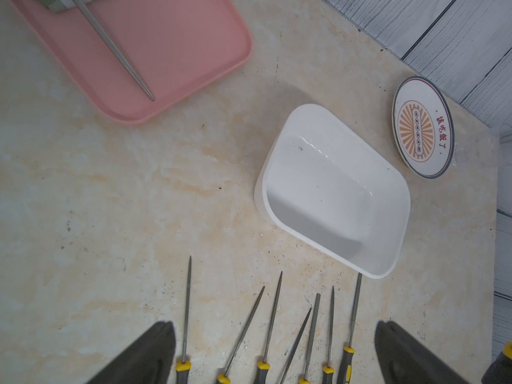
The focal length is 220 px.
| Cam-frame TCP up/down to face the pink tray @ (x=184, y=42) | Up |
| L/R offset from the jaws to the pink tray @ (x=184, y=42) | 105 millimeters to the left |
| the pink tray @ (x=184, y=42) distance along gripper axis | 274 millimeters |
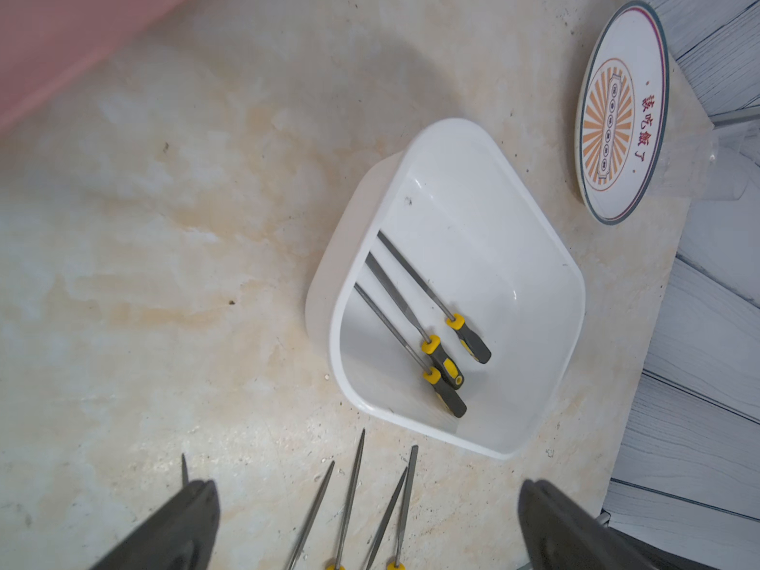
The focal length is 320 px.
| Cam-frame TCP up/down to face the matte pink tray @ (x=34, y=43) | Up |
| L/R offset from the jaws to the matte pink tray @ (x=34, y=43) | 126 millimeters to the left |
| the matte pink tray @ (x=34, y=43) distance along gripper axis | 94 millimeters |
